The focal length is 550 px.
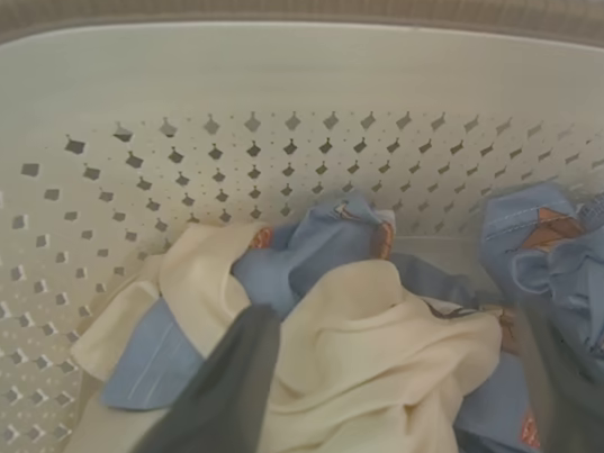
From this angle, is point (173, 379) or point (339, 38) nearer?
point (339, 38)

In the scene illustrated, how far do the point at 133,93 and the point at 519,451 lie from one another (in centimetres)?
17.3

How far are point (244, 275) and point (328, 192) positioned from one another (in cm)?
5.0

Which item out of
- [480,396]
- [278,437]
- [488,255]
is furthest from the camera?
[488,255]

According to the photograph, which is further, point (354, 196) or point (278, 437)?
point (354, 196)

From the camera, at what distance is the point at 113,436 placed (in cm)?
20.8

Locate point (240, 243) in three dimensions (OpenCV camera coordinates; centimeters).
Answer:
(-2.2, 0.7, 20.9)

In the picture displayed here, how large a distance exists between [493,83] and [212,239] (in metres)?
0.11

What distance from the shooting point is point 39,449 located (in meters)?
0.20

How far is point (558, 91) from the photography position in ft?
0.56

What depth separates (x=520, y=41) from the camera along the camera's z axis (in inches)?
6.09

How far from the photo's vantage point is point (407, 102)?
179 mm

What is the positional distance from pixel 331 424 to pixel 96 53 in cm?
10.8

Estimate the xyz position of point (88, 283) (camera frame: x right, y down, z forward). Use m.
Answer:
(-0.074, 0.021, 0.213)

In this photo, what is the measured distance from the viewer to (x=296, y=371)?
153 millimetres

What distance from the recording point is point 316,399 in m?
0.14

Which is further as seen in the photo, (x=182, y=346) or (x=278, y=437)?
(x=182, y=346)

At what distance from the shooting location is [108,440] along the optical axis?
20.8 cm

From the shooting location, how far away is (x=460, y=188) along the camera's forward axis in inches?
8.92

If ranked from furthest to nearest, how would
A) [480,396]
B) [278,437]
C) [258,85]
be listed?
1. [480,396]
2. [258,85]
3. [278,437]

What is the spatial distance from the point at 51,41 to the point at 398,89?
0.303 feet

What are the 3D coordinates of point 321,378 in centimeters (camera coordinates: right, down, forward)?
(0.5, 4.0, 14.4)

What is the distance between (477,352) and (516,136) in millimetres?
83
